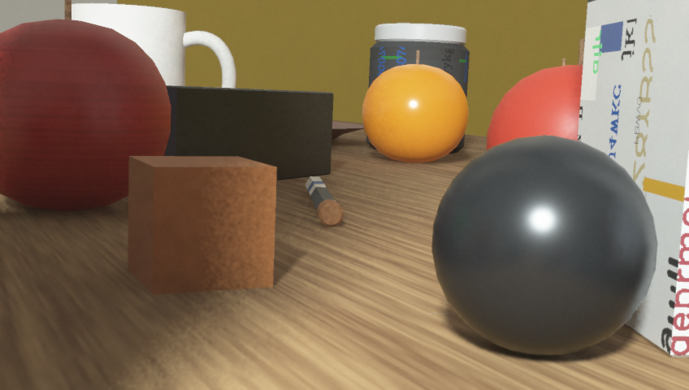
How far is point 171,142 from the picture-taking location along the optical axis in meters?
0.40

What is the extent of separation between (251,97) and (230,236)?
0.787 feet

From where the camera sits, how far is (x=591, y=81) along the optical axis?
0.712 ft

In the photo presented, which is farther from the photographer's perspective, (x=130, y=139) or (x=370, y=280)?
(x=130, y=139)

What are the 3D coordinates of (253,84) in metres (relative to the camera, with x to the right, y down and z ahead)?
(-0.535, -0.655, 5.043)

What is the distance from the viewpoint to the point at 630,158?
19.1cm

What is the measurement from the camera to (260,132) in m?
0.45

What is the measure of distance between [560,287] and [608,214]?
1.5cm

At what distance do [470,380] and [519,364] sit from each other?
1.5 centimetres

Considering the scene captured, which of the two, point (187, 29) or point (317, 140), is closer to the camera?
point (317, 140)

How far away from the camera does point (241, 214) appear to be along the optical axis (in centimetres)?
21.0

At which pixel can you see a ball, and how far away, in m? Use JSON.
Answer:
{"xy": [544, 245], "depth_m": 0.147}

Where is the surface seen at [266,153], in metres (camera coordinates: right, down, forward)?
(-0.041, -0.022, 0.457)

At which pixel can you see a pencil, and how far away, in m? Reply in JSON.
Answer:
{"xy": [324, 202], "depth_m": 0.318}

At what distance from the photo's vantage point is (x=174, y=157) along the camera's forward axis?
0.23m

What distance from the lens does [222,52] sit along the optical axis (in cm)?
59.5

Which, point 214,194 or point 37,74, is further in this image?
point 37,74

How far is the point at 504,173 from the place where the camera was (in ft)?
0.51

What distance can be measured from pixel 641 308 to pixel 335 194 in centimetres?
24.3
